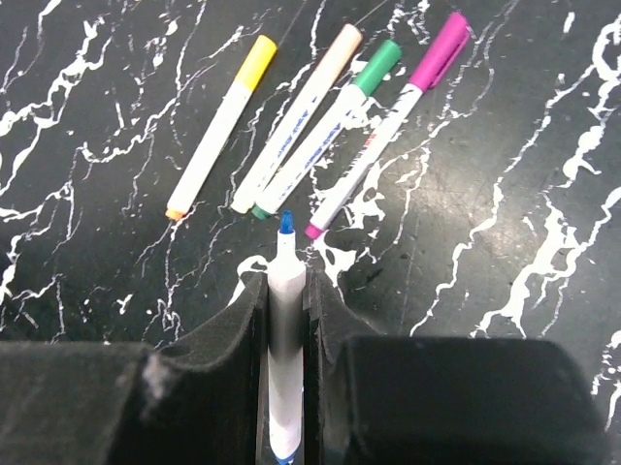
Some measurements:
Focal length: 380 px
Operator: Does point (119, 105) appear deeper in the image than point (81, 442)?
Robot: yes
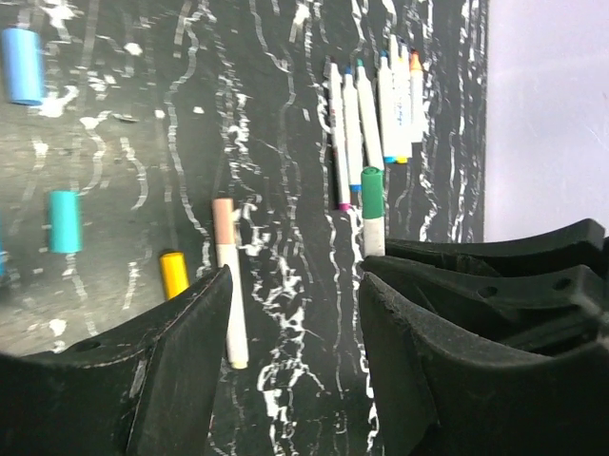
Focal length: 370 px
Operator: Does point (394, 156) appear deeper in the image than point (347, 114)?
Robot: yes
